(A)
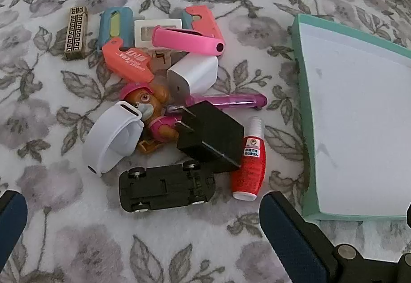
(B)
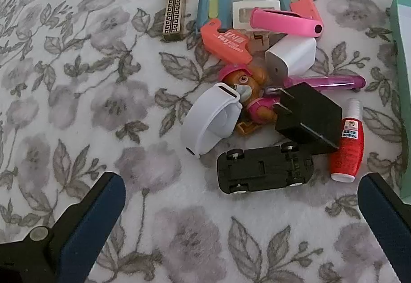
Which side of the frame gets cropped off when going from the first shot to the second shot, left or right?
right

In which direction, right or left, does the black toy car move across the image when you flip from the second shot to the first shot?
left

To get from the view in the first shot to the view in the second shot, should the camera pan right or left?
left

